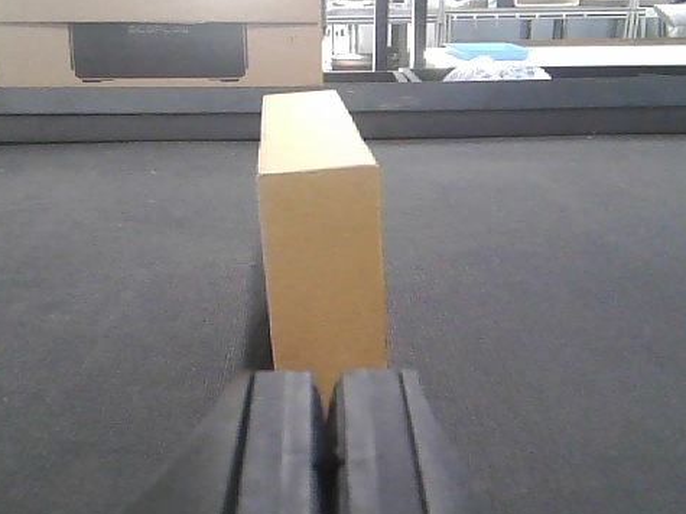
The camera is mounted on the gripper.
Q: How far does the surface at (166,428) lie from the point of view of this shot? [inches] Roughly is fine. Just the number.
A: 15
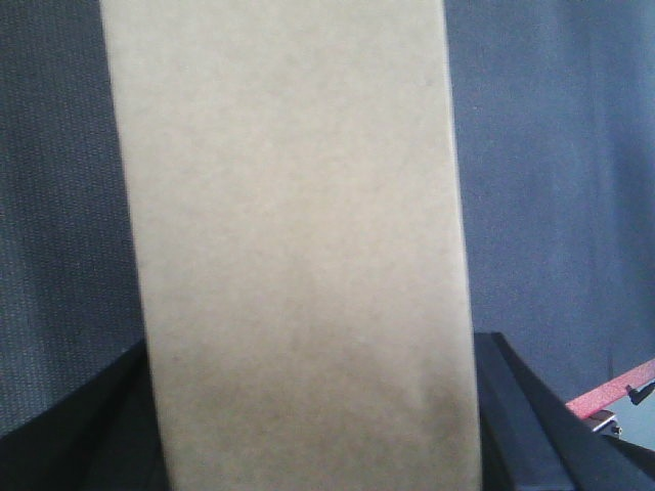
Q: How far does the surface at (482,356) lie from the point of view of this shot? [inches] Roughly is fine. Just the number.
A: 3
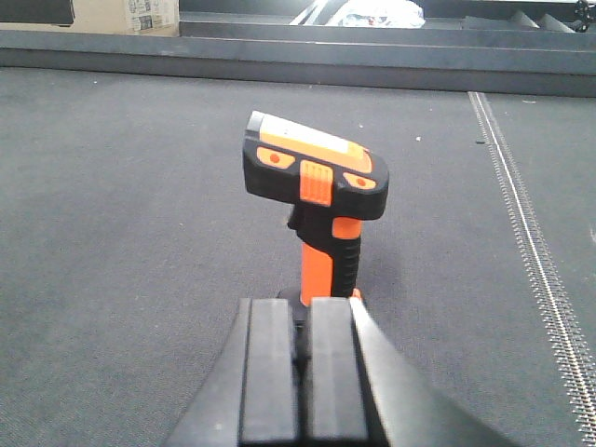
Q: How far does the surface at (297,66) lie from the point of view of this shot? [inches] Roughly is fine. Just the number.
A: 34
